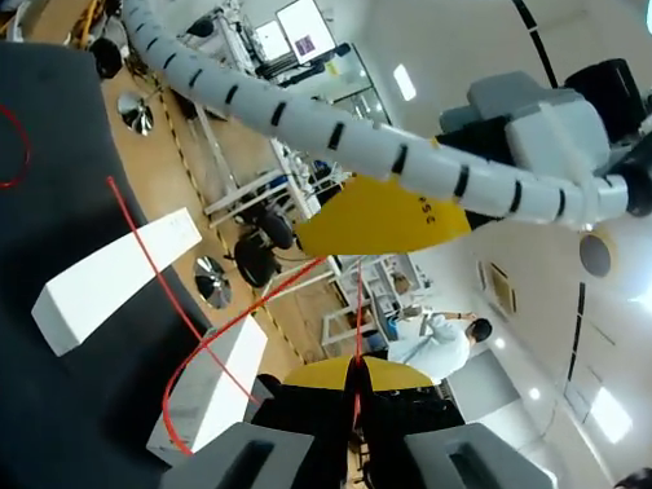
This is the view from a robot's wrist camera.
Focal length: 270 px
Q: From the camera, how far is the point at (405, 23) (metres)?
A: 2.646 metres.
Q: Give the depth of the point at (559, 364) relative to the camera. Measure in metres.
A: 2.195 metres.
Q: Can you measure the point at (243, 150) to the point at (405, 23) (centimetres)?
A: 277.1 centimetres.
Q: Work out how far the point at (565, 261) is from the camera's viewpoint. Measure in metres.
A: 1.745 metres.
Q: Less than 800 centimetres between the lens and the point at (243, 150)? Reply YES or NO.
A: YES.
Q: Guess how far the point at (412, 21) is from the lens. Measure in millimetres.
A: 2457 millimetres.
